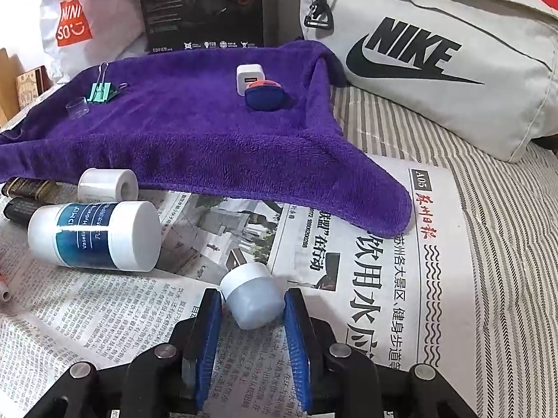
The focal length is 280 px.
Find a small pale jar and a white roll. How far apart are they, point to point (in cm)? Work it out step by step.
Small pale jar: at (249, 304), depth ≈ 10.8 cm
White roll: at (108, 185), depth ≈ 15.1 cm
Offset in the image plane ≈ 10.0 cm
Depth offset = 15.1 - 10.8 = 4.3 cm
Distance = √(offset in the image plane² + depth offset²) = √(10.0² + 4.3²) = 10.9 cm
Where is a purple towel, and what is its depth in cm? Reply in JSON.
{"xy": [201, 143], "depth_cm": 15.3}
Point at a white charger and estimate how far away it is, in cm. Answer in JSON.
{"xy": [249, 79], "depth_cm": 24.8}
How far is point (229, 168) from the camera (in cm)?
16.0
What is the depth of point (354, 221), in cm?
14.8
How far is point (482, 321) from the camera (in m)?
0.105
